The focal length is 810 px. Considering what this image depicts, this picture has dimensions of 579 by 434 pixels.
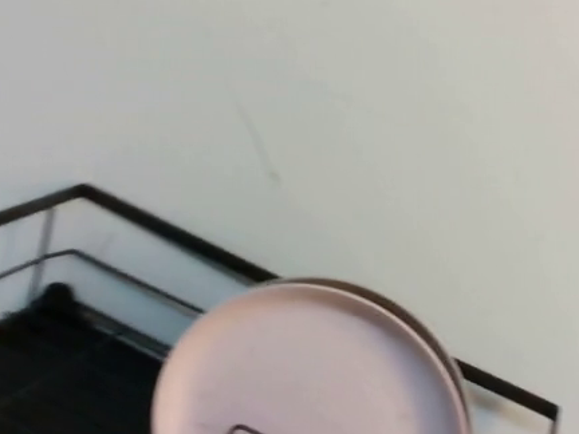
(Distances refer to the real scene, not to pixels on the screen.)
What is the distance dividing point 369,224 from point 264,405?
0.164 metres

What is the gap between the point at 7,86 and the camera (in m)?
0.640

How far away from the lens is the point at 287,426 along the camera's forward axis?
1.533ft

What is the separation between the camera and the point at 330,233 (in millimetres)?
584

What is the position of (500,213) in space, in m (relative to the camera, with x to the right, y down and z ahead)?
(0.142, -0.002, 0.541)

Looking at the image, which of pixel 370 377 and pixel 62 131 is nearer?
pixel 370 377

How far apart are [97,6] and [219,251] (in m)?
0.196

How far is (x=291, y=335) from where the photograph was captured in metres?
0.454

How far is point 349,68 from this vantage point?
0.553 metres

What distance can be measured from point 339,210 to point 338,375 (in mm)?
157

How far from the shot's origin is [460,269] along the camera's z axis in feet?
1.834

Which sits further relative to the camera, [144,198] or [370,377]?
[144,198]

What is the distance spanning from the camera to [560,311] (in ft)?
1.783

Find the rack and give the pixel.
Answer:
(10, 426)

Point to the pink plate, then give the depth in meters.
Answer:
(304, 399), 0.461 meters

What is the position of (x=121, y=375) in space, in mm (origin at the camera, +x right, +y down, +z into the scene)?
(-124, 118, 601)

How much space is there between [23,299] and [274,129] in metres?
0.259

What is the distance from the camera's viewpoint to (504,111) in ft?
1.723
